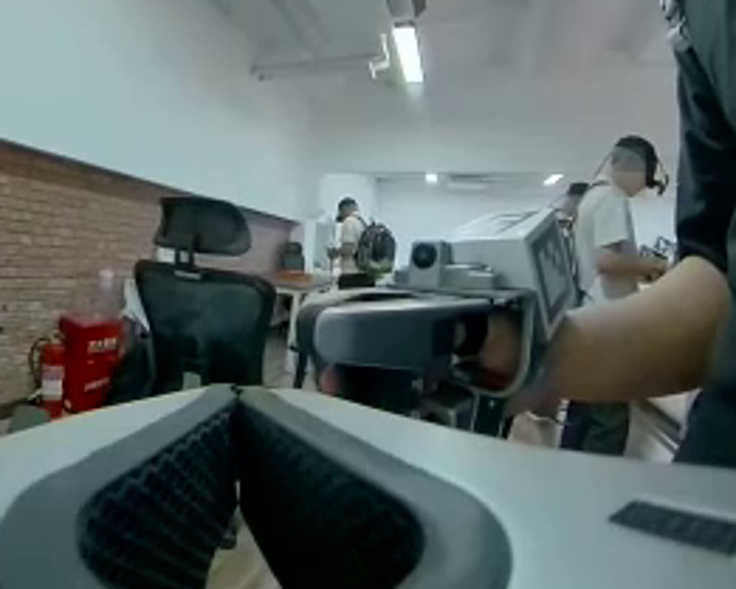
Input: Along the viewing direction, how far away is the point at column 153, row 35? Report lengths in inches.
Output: 87.4 inches
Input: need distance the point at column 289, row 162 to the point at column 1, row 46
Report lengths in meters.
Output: 3.735 meters
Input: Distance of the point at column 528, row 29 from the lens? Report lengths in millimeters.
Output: 3922 millimeters
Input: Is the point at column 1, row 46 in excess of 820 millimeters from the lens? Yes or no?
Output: yes
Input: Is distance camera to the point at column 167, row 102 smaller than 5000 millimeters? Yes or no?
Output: yes
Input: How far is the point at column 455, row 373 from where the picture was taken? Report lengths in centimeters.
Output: 27.0 centimeters
